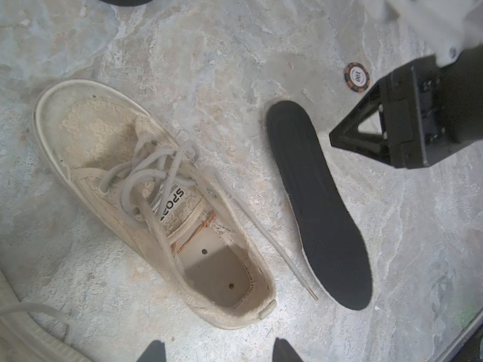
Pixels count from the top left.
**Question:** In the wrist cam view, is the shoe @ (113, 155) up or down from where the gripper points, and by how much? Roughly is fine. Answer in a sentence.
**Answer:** Go 0.04 meters up.

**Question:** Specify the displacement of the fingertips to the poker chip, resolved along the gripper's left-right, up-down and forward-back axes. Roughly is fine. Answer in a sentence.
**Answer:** Head 0.19 meters to the right, 0.10 meters up and 0.30 meters forward.

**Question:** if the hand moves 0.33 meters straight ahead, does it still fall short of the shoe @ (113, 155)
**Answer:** nope

